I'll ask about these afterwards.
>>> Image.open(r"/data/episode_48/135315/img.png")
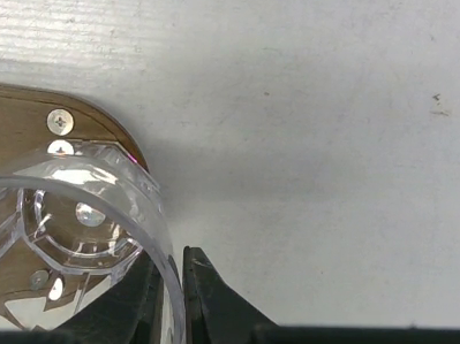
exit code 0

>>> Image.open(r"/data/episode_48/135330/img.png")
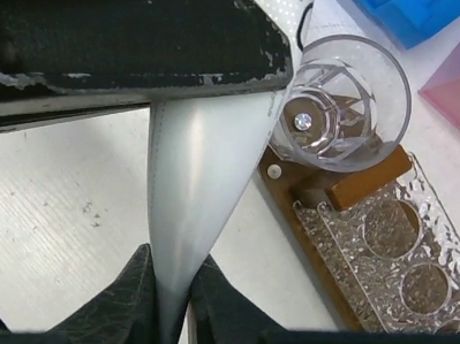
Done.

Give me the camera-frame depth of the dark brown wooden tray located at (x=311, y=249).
The dark brown wooden tray located at (x=311, y=249) has a depth from the camera of 0.369m.
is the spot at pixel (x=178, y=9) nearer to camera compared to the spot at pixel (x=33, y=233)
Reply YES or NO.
YES.
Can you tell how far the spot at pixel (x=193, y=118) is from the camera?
Looking through the camera, the spot at pixel (x=193, y=118) is about 0.111m away.
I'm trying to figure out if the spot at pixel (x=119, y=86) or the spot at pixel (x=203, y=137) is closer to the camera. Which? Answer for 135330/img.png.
Comparing the spot at pixel (x=119, y=86) and the spot at pixel (x=203, y=137), the smaller distance from the camera belongs to the spot at pixel (x=119, y=86).
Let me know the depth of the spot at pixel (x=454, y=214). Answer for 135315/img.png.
The scene depth at the spot at pixel (x=454, y=214) is 0.260m.
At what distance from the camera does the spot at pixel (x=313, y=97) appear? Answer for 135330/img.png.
The estimated depth of the spot at pixel (x=313, y=97) from the camera is 0.369m.
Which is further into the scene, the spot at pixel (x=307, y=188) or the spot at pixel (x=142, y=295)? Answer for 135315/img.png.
Ranking the spot at pixel (x=307, y=188) and the spot at pixel (x=142, y=295) by depth, the farther comes out as the spot at pixel (x=307, y=188).
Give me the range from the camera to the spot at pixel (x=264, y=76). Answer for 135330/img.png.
From the lens, the spot at pixel (x=264, y=76) is about 0.115m away.
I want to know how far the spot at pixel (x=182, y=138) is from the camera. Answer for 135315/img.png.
From the lens, the spot at pixel (x=182, y=138) is about 0.226m away.
